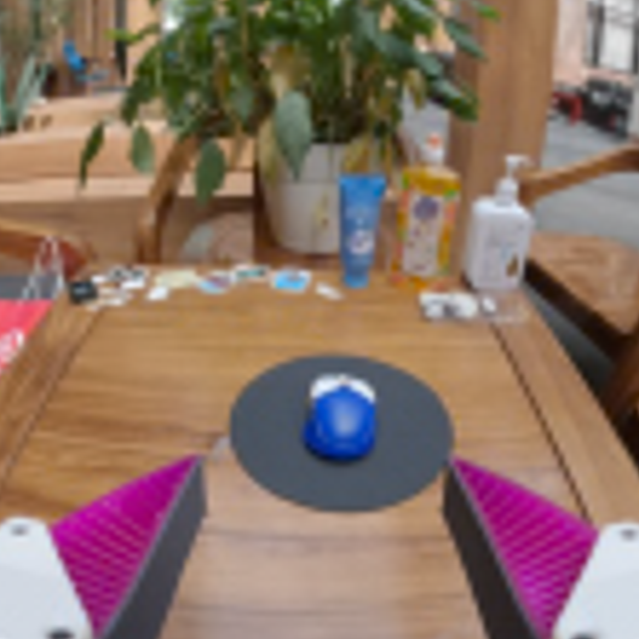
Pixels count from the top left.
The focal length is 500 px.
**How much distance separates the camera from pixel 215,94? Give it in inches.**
around 41.9 in

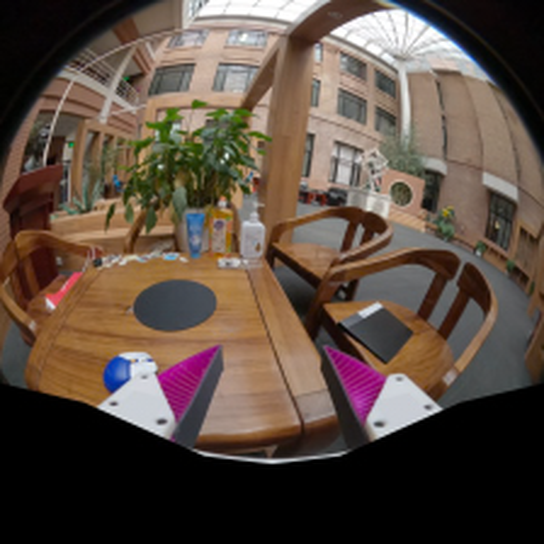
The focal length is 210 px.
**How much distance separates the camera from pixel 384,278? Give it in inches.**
around 86.6 in

